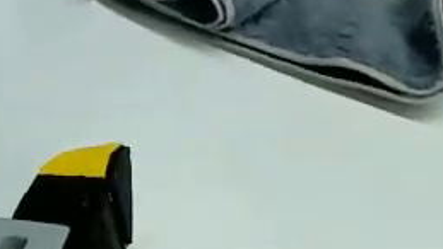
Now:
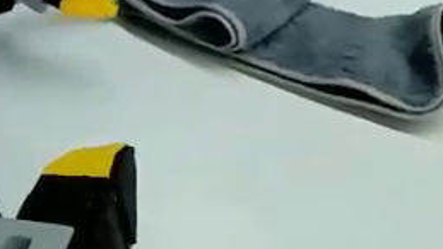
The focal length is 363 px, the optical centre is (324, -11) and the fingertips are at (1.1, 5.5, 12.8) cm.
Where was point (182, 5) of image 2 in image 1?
out of view
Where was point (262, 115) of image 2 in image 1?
[255, 97]
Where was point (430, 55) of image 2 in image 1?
[432, 34]
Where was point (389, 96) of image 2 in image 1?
[390, 79]
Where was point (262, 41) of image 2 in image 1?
[252, 18]
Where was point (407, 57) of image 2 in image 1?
[407, 35]
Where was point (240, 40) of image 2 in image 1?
[228, 16]
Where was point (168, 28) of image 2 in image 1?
[151, 4]
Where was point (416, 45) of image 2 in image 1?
[417, 23]
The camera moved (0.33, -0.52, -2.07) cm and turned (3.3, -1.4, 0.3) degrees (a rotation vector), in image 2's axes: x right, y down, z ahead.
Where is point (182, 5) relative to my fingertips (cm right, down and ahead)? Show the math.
Match in image 1: out of view, so can't triangulate
Depth by eye ~ 31.6 cm
Right of the camera ~ -13.1 cm
Down from the camera ~ 1.5 cm
Offset = (right, down, depth) - fingertips = (-13.1, 1.5, 31.6) - (1.1, 5.5, 12.8) = (-14.2, -4.0, 18.8) cm
Between the fingers? no
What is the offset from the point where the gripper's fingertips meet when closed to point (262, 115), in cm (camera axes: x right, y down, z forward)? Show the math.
Match in image 1: (255, 97)
Lens distortion: small
Without the rotation = (255, 97) rotated by (-3.3, 1.4, -0.3) degrees = (264, 120)
Shift in y = 120 - 115 = 5 px, too small to triangulate
Depth by eye ~ 25.4 cm
Right of the camera ~ -4.6 cm
Down from the camera ~ 9.3 cm
Offset = (right, down, depth) - fingertips = (-4.6, 9.3, 25.4) - (1.1, 5.5, 12.8) = (-5.7, 3.8, 12.6) cm
Between the fingers? no
